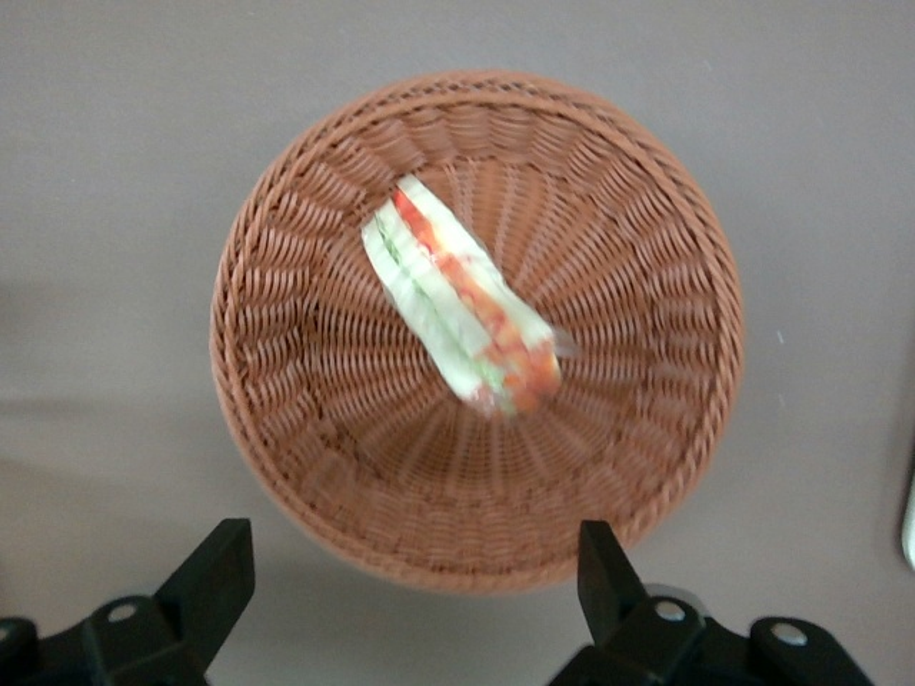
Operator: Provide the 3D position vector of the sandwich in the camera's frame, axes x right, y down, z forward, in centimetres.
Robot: -0.1, -1.9, 24.4
